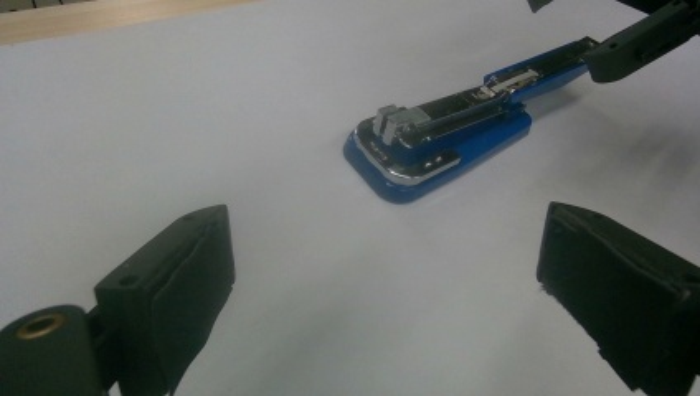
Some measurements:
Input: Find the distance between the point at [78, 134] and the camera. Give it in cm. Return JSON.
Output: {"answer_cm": 20.6}
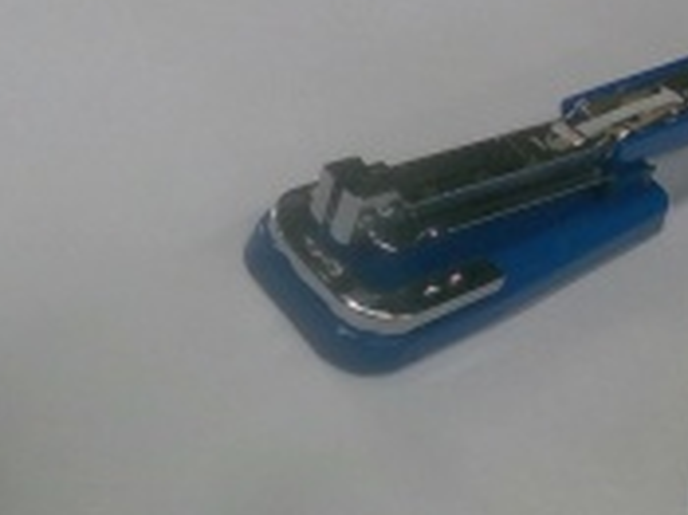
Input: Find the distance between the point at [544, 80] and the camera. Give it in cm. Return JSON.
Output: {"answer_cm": 34.3}
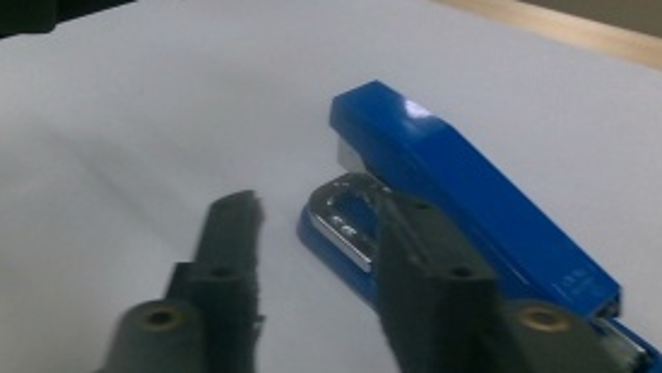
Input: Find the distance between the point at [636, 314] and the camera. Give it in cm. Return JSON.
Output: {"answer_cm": 19.3}
